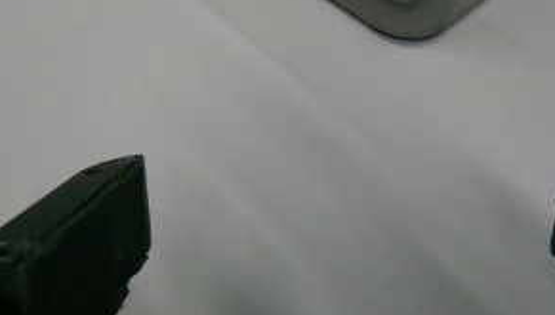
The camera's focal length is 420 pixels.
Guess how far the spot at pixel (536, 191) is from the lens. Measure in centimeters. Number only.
12.8
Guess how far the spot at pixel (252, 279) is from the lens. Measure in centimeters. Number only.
11.9
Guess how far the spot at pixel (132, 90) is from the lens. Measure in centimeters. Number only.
15.7
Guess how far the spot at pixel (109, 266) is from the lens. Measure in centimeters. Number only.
7.6
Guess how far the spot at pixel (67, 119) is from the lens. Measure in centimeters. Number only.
15.2
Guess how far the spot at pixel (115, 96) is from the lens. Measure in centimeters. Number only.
15.6
